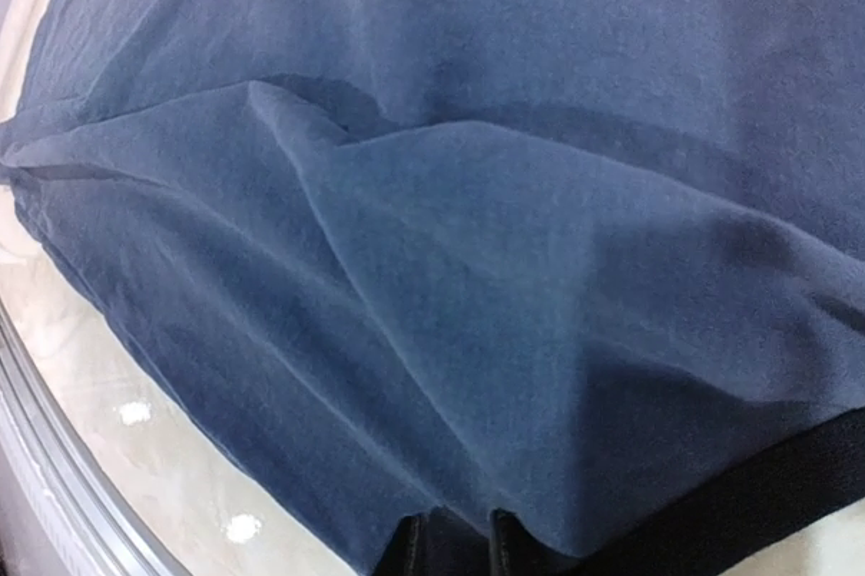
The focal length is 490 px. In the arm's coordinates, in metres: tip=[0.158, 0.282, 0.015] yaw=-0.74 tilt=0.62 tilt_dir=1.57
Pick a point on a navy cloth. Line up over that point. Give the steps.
Navy cloth: pixel (522, 228)
Spot straight below the gripper: (470, 524)
Offset right in the picture ≈ 0.013 m
Offset up in the picture ≈ 0.063 m
Picture right, in the arm's axes = (cos(yaw), sin(yaw)) = (cos(-0.74), sin(-0.74)) = (0.738, -0.674)
Picture up, in the arm's axes = (-sin(yaw), cos(yaw)) = (0.674, 0.738)
Move = offset right · picture right + offset up · picture up = 0.013 · (0.738, -0.674) + 0.063 · (0.674, 0.738) = (0.052, 0.038) m
New position = tip + move = (0.158, 0.282) + (0.052, 0.038) = (0.210, 0.320) m
Length of the move = √(0.052² + 0.038²) = 0.064 m
Lined up to begin with (within 0.02 m)? 0.064 ≥ 0.02, so no
